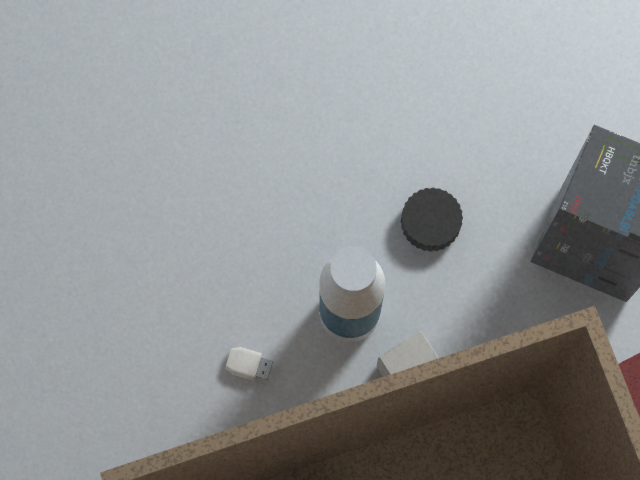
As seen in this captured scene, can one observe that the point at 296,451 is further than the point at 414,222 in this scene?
No

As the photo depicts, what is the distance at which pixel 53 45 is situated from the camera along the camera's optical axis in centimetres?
114.2

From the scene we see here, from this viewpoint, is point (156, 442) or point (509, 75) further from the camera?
point (509, 75)

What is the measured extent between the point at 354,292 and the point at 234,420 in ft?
0.541

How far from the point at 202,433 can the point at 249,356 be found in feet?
0.211

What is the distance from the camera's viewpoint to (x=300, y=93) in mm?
1132

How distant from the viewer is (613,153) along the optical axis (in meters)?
0.974

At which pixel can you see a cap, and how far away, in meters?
(431, 219), 1.089 meters

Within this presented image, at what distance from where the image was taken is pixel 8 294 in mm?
1090

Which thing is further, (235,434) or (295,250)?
(295,250)

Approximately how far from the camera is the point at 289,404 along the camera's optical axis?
1068mm

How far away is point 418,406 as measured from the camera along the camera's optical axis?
37.34 inches

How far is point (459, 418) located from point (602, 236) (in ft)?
0.583

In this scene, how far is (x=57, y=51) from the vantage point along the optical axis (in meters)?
1.141

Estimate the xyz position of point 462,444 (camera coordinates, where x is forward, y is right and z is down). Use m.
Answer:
(1.056, 0.102, 0.146)

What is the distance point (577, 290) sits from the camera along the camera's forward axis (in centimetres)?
109.1

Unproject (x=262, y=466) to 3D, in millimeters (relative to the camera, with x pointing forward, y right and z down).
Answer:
(972, -38, 149)

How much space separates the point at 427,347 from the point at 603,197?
16.9 cm
